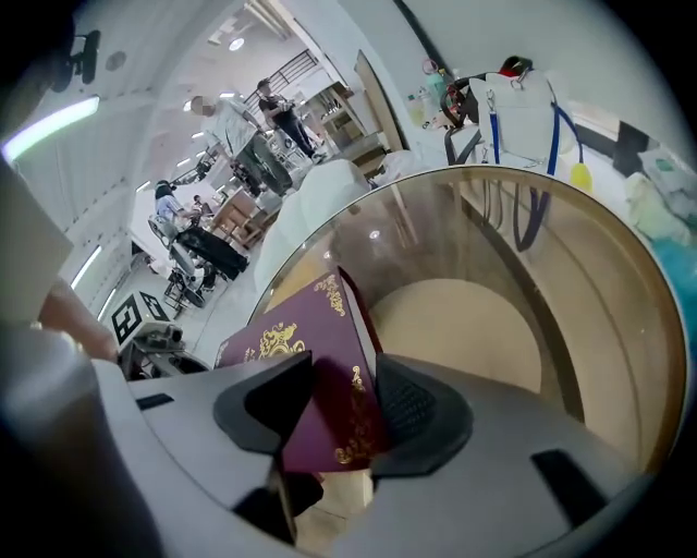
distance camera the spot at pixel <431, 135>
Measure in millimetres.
577 mm

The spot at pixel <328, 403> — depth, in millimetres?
90 mm

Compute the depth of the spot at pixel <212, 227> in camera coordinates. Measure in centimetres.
195.3 cm

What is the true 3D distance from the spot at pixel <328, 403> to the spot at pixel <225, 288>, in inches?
106.4 in

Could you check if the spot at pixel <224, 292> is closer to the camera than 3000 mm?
Yes

